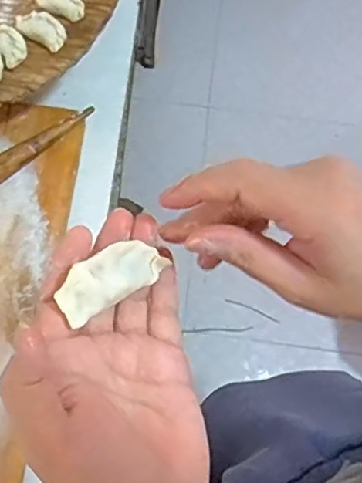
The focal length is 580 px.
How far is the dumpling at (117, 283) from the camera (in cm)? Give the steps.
Endpoints: (58, 308), (157, 249)
Actual size: about 5.5 cm
Apparent size = sqrt((157 - 58)^2 + (308 - 249)^2) = 115 px
Distance = focal length * actual size / apparent size = 580 * 5.5 / 115 = 27.7 cm
